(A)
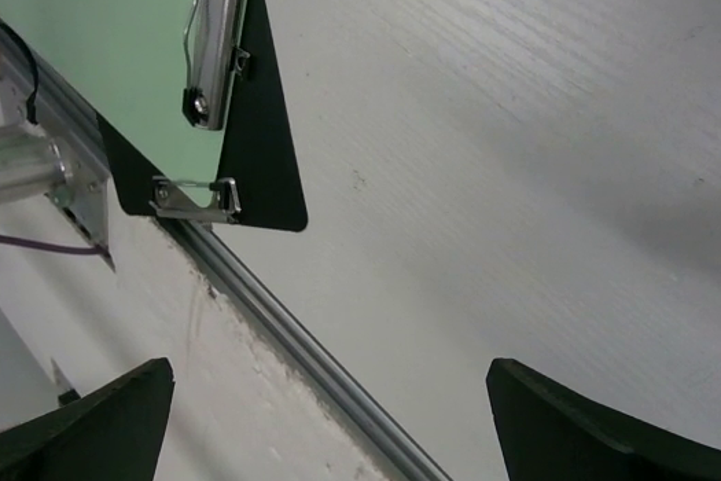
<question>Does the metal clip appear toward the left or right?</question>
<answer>left</answer>
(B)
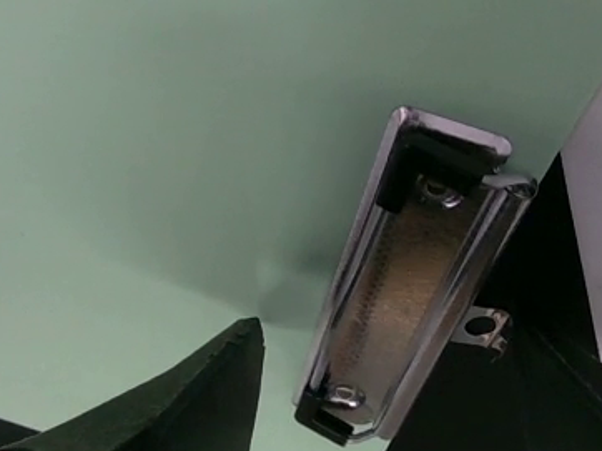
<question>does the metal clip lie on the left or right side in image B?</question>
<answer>right</answer>
